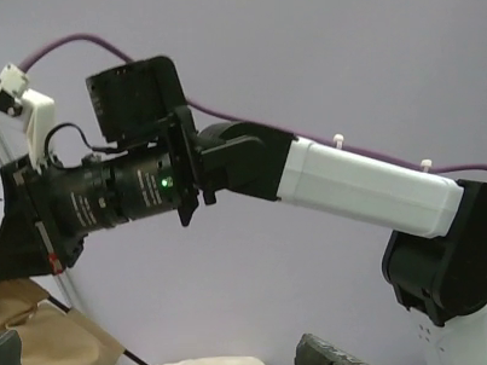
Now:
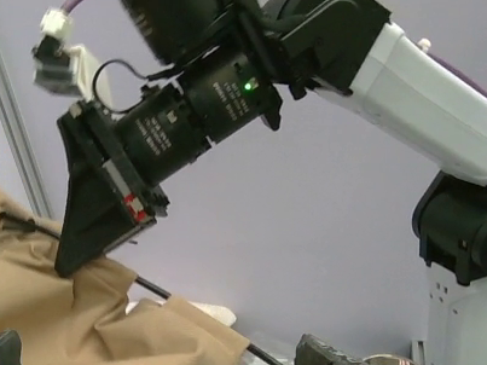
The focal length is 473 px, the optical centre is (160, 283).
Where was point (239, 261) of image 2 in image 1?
[259, 312]
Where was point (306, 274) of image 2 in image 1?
[324, 316]
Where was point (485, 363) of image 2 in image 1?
out of view
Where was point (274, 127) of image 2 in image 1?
moved
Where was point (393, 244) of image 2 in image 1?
hidden
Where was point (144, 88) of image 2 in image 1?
moved
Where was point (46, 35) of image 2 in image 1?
moved
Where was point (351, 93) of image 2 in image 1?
moved
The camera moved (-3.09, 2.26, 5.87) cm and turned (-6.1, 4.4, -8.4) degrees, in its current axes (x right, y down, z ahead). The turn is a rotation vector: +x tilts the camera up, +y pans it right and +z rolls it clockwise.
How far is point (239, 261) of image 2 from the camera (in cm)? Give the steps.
Match in image 1: (259, 312)
Lens distortion: small
Corrected for the turn = (259, 312) rotated by (6.1, -4.4, 8.4) degrees = (220, 273)
Disparity in x = 220 - 239 = -19 px
Pixels from centre = 220 - 160 = 60 px
Depth = (focal length * move right - pixels from centre * move ahead) / disparity = (473 * (-3.09) - 60 * 5.87) / (-19) = (-1461.57 - 352.2) / (-19) = -1813.77 / (-19) = 95.5 cm
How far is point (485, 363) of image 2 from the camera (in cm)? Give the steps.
Match in image 1: out of view, so can't triangulate
Depth by eye: about 48.8 cm
